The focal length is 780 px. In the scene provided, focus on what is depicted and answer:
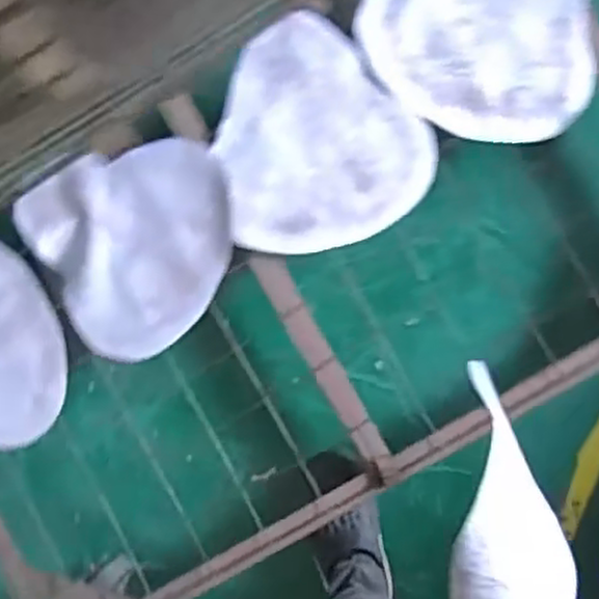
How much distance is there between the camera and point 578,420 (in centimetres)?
121.4

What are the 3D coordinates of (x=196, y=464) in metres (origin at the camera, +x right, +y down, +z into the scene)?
(-0.172, 0.278, 1.287)

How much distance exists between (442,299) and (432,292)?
23 millimetres

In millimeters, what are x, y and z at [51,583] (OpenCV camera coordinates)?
(-382, 440, 1173)

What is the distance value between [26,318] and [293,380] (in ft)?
1.442

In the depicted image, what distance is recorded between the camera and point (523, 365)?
1118 millimetres

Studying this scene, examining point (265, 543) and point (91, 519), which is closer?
point (265, 543)

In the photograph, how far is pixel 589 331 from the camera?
1.123 m

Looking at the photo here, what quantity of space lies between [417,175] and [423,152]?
0.114 feet

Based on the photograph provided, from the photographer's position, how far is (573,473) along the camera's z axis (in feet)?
3.957

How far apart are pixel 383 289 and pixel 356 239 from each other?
0.096 meters

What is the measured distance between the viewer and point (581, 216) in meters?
1.251

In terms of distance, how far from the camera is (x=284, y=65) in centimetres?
120.5

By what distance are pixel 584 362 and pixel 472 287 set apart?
236mm

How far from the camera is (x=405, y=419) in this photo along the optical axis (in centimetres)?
126.0

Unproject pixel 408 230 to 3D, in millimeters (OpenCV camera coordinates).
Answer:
(167, -102, 1193)

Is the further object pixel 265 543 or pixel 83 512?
pixel 83 512

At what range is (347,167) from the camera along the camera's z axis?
1.189 meters

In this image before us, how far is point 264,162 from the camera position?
3.908 feet

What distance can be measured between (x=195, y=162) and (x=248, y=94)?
0.127 meters
